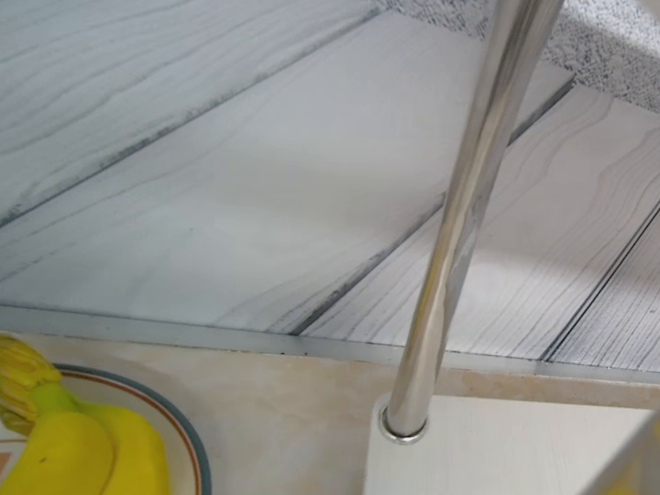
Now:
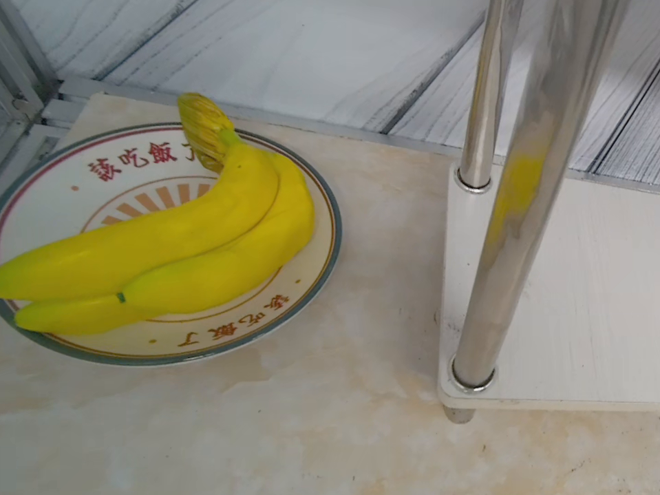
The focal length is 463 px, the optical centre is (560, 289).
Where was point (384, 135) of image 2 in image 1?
[294, 338]
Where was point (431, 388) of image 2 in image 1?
out of view
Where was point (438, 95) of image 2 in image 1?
[365, 294]
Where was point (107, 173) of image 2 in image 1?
out of view
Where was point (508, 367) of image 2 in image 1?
out of view
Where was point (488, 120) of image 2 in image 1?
[423, 367]
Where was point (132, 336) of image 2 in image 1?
out of view
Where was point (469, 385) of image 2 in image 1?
out of view
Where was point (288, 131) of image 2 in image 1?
[157, 350]
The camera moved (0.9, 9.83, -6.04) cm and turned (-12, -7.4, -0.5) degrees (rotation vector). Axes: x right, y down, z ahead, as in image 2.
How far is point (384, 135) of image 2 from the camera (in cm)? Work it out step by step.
Match in image 1: (294, 338)
Lens distortion: small, but non-square pixels can throw off triangulation
Depth ≈ 46.1 cm
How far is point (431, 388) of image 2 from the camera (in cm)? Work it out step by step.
Match in image 1: out of view, so can't triangulate
Depth ≈ 34.3 cm
